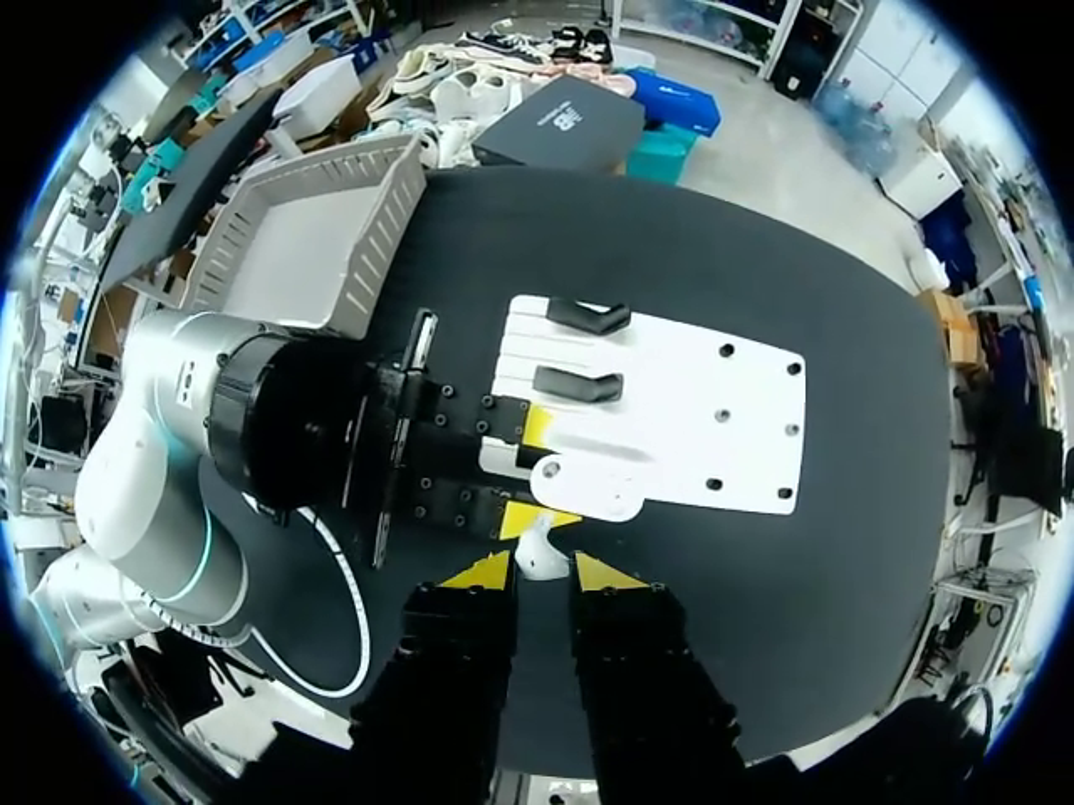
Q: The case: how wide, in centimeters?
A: 2.4 cm.
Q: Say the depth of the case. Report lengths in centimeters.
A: 14.8 cm.
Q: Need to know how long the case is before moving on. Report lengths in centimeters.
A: 5.0 cm.
